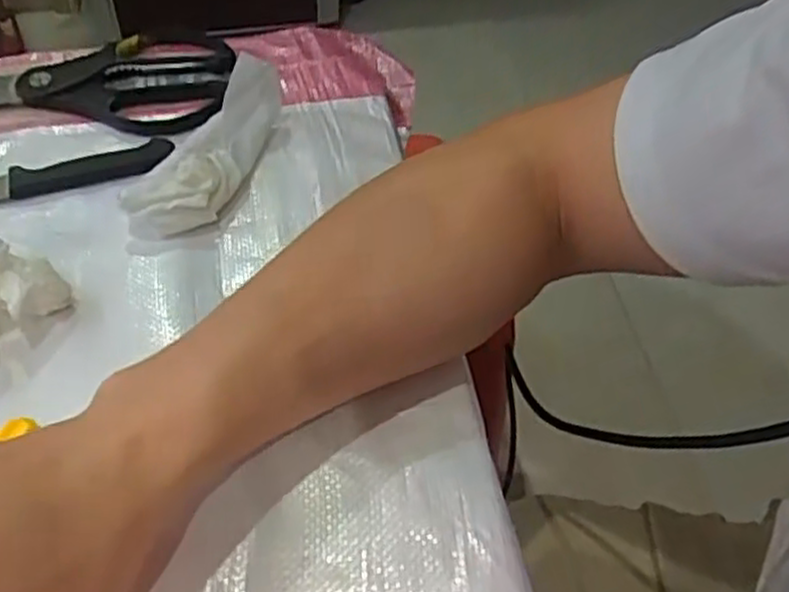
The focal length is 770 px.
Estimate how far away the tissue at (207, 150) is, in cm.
42.0
